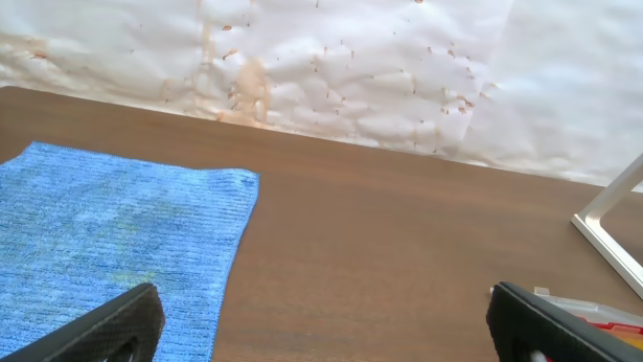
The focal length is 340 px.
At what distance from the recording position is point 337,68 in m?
0.561

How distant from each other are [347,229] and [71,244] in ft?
0.908

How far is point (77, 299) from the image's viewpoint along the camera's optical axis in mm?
259

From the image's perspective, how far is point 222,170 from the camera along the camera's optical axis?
445 millimetres

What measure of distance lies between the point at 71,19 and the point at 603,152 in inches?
37.51

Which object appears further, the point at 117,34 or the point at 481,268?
the point at 117,34

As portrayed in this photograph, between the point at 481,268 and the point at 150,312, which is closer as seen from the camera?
the point at 150,312

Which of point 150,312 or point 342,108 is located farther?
point 342,108

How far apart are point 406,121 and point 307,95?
7.05 inches

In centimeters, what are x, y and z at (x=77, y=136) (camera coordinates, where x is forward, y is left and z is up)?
(47.2, 34.6, 6.3)

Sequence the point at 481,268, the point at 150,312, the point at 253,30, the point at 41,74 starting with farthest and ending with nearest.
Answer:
the point at 41,74, the point at 253,30, the point at 481,268, the point at 150,312

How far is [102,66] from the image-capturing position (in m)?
0.567

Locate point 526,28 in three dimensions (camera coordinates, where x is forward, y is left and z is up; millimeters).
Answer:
(532, -323, 240)

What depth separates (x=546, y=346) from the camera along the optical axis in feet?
0.226

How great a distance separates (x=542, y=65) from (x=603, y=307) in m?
0.384

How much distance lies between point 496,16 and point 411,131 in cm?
21.7

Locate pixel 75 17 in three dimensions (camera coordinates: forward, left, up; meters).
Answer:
(0.534, 0.396, 0.264)

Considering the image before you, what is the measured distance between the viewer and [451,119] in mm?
597

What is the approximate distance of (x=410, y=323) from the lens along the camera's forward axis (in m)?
0.301

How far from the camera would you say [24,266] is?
276mm

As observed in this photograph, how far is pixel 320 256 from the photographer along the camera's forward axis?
1.157 ft

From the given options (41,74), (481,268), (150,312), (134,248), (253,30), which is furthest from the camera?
(41,74)

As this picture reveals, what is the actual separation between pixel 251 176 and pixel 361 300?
0.707ft
